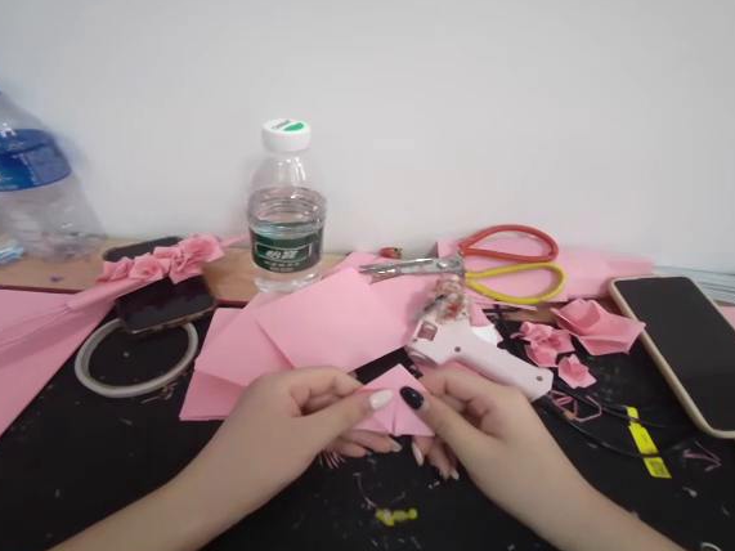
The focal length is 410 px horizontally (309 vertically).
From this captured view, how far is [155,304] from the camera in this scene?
0.414m

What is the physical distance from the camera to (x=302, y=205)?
31.4cm

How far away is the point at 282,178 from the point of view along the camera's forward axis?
0.928ft

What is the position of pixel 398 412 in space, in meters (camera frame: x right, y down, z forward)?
(0.020, 0.108, 0.286)

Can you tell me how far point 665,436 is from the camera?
1.131 ft

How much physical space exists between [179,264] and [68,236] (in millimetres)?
176

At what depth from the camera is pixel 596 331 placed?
1.256ft

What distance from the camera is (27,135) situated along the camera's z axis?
1.001 feet

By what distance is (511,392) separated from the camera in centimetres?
27.1

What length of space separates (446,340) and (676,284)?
0.243m

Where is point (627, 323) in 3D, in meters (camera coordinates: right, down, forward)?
(0.230, 0.053, 0.379)

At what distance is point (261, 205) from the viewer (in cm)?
31.1

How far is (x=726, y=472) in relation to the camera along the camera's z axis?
0.332 m

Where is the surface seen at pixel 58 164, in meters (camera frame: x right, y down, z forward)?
(-0.268, -0.127, 0.334)
